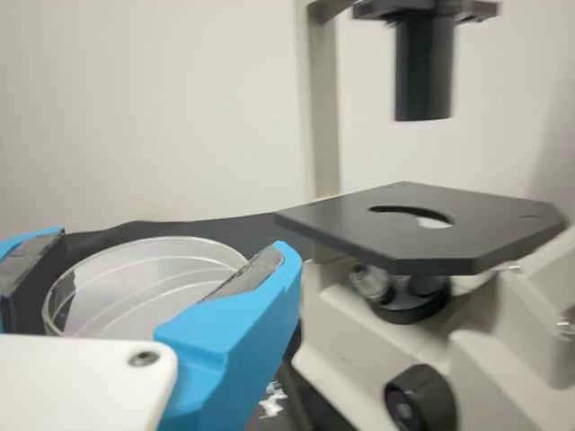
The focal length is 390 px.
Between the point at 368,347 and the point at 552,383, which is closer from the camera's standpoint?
the point at 552,383

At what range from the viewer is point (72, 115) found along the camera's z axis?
3.355 feet

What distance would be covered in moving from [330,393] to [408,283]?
0.138 meters

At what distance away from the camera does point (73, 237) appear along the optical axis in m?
1.069

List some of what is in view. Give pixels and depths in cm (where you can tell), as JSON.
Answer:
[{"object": "dish", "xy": [136, 285]}, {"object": "objective", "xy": [369, 284], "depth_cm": 31.7}]

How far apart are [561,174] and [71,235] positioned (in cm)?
112.2

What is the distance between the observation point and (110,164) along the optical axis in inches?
41.95

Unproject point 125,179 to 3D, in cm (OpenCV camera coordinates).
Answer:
(-44.7, -9.7, 107.9)

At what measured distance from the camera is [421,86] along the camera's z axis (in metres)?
0.294

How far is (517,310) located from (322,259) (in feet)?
0.621

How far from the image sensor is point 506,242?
0.257 m

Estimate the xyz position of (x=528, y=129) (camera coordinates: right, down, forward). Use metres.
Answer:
(0.266, -0.094, 0.437)

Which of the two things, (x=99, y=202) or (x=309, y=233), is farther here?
(x=99, y=202)

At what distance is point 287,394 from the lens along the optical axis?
231 mm

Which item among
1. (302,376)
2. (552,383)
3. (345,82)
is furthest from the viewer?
(345,82)

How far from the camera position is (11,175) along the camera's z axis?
41.65 inches

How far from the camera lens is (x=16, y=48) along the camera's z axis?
0.973 m

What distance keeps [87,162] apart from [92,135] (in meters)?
0.078
